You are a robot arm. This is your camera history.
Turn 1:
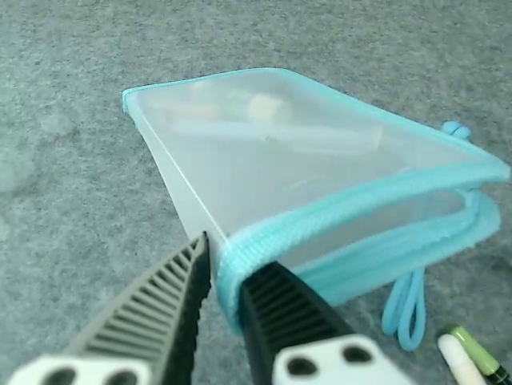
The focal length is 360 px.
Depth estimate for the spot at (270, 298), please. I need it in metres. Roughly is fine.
roughly 0.10 m
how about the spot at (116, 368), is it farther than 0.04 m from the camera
yes
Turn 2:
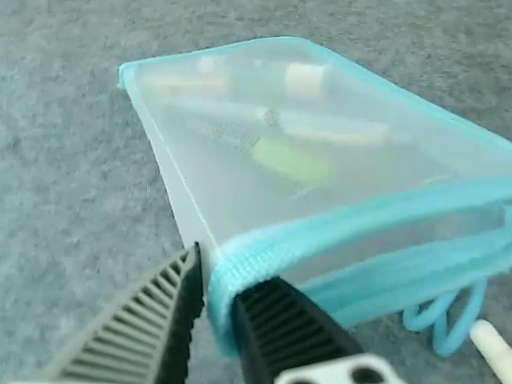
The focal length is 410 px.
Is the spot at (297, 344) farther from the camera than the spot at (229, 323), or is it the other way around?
the spot at (229, 323)
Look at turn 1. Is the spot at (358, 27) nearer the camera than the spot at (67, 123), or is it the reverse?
the spot at (67, 123)
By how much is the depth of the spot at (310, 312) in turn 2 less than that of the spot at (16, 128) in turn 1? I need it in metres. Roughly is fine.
0.23 m
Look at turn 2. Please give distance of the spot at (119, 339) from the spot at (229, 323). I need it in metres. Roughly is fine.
roughly 0.03 m
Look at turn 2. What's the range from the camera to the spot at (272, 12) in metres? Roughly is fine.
roughly 0.41 m
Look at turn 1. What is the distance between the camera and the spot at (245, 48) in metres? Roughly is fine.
roughly 0.41 m
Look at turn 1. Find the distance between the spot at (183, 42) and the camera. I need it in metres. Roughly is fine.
roughly 0.40 m
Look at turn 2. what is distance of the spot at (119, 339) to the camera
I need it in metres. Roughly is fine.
roughly 0.09 m
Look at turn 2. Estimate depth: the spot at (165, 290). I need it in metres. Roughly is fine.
roughly 0.11 m
